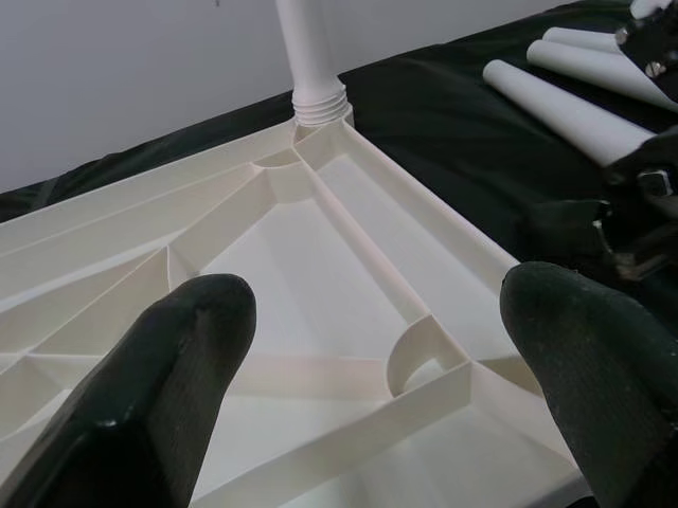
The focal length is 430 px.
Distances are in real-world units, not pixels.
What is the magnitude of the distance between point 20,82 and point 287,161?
0.415m

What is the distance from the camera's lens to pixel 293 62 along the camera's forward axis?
375 mm

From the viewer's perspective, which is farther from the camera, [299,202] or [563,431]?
[299,202]

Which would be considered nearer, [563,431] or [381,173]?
[563,431]

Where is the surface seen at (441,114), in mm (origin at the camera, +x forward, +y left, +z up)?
(447, -102, 144)

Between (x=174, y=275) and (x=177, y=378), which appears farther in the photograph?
(x=174, y=275)

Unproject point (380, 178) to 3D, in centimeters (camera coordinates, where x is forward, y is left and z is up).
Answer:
(35.1, -3.0, 6.1)

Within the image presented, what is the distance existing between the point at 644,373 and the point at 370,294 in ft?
0.666

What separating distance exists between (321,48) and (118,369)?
1.211 feet

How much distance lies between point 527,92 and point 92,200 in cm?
40.8

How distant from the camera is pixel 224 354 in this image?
0.086 meters

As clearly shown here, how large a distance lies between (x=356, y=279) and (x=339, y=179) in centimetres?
14.0

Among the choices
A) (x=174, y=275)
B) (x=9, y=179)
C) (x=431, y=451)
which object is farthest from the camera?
(x=9, y=179)

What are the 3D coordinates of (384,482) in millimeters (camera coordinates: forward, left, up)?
(165, -16, -89)

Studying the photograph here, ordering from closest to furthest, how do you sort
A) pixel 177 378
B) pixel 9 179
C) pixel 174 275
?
1. pixel 177 378
2. pixel 174 275
3. pixel 9 179

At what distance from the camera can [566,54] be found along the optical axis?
44.0 centimetres

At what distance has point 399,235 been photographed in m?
0.298

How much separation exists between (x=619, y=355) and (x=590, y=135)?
12.35 inches

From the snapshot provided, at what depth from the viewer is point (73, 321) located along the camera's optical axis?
246mm

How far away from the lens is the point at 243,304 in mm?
96

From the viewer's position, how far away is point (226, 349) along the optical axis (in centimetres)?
8.8

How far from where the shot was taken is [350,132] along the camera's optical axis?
1.271ft

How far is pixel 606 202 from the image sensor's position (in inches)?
8.76
